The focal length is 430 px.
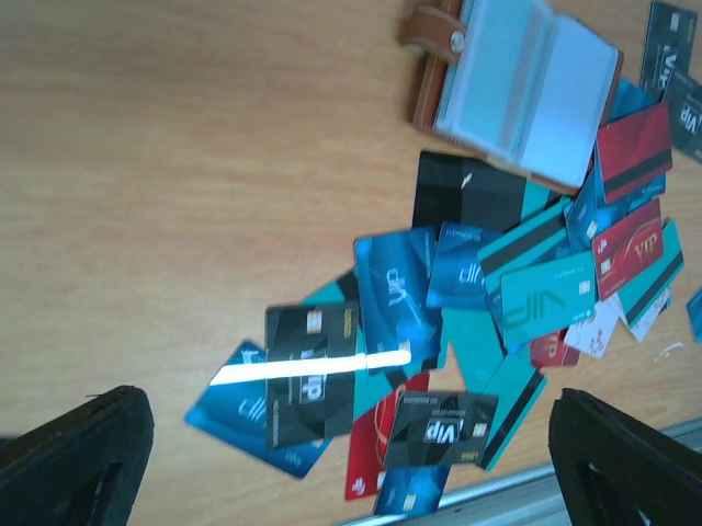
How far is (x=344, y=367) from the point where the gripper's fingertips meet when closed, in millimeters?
160

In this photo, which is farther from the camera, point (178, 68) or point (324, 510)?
point (324, 510)

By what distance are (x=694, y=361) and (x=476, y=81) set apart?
38.0 cm

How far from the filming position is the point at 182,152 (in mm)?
198

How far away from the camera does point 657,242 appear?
0.347 metres

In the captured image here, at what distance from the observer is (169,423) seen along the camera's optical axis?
8.59 inches

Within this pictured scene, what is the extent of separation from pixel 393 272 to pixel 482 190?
7.9 centimetres

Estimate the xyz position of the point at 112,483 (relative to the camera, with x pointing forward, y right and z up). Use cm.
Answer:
(8.2, -4.5, -4.3)

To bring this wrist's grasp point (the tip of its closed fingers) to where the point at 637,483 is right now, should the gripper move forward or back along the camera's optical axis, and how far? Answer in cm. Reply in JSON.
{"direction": "back", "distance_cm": 3.0}

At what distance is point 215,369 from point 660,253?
0.358m

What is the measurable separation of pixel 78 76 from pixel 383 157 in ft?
0.485

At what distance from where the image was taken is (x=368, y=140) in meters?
0.235

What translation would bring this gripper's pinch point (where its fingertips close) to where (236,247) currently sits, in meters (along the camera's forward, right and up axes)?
(0.121, -0.057, 0.040)

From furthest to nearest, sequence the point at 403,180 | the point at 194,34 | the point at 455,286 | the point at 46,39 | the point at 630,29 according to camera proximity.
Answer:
the point at 630,29 → the point at 455,286 → the point at 403,180 → the point at 194,34 → the point at 46,39

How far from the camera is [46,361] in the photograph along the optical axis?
0.191 m

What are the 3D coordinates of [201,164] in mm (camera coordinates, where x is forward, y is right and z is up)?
(203, -69, 45)

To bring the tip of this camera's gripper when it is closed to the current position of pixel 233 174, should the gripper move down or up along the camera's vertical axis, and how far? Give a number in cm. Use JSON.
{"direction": "up", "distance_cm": 7.5}

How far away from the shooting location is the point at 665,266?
36.2 centimetres

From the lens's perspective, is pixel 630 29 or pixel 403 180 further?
pixel 630 29

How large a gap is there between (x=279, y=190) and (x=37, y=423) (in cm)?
15.5

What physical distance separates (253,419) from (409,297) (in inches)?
4.48

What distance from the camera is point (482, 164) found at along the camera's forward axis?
0.878 feet

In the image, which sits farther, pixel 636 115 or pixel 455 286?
pixel 636 115

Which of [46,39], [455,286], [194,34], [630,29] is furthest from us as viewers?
[630,29]

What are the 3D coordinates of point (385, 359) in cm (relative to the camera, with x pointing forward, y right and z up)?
(26.4, 2.3, -6.2)

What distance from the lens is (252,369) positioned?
23.1 cm

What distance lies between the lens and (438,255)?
0.870ft
